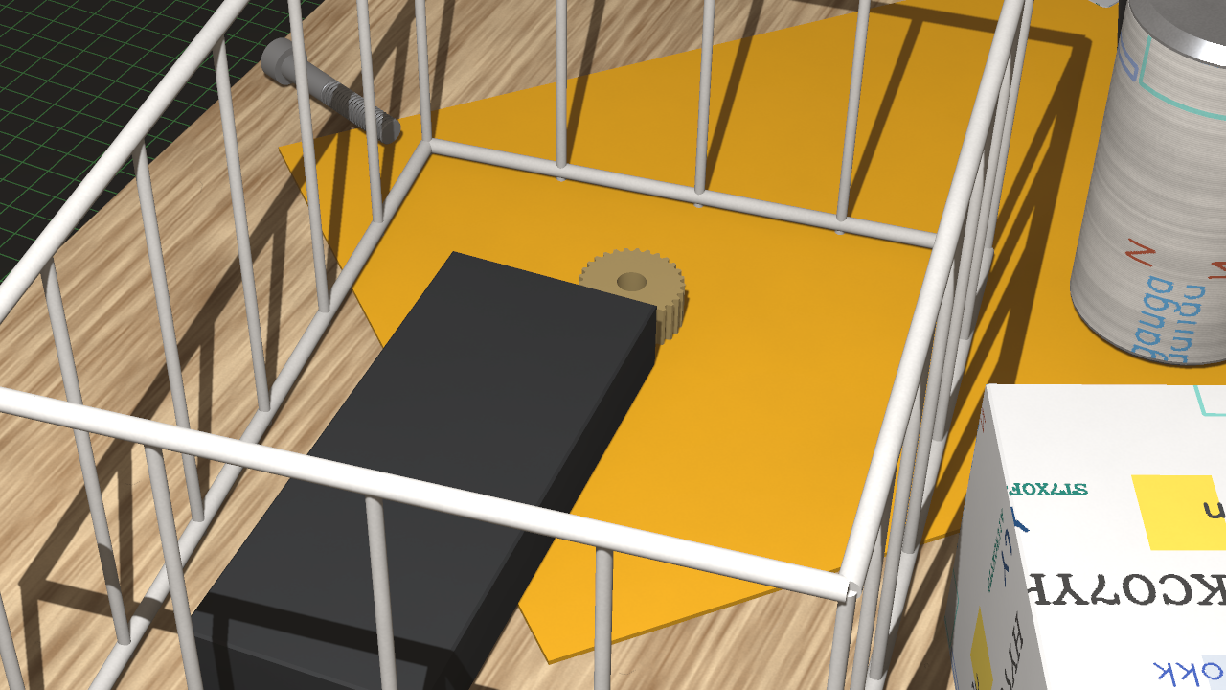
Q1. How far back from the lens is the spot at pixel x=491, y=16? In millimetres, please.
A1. 851 mm

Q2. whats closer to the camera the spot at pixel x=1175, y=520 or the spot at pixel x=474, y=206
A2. the spot at pixel x=1175, y=520

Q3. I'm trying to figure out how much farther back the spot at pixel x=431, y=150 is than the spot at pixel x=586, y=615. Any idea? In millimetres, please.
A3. 158 mm

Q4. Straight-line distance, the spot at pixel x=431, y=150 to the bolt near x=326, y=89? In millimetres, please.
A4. 49 mm

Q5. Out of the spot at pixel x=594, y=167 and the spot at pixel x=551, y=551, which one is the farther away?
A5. the spot at pixel x=594, y=167

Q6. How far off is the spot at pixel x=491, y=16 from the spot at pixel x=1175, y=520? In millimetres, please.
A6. 414 mm

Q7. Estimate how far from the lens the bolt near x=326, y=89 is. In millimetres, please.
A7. 790 mm

